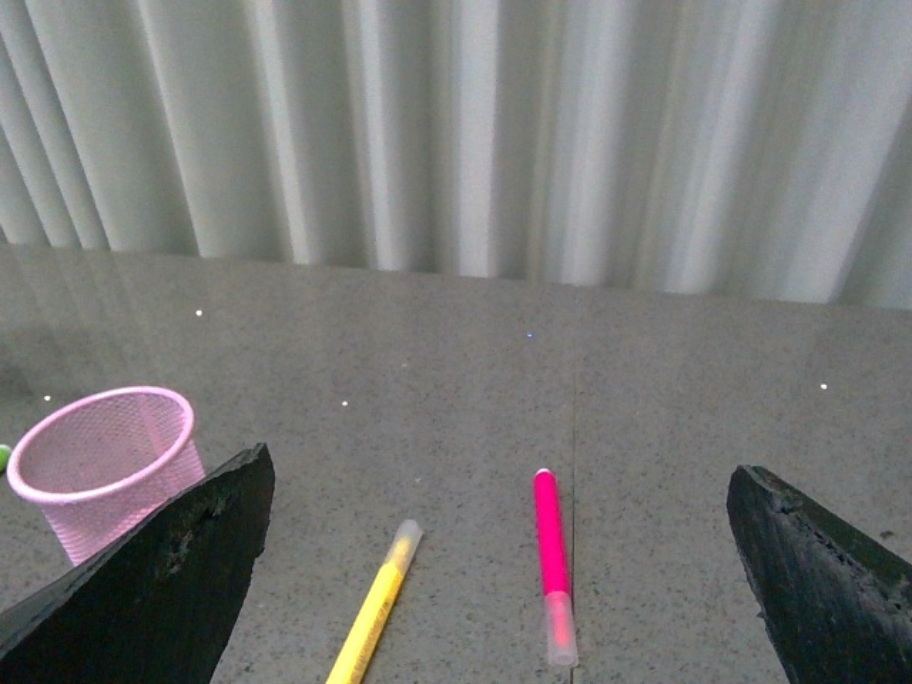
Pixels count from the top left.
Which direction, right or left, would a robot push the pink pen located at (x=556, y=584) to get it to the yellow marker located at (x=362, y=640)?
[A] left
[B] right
A
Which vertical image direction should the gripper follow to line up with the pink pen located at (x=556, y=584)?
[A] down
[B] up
A
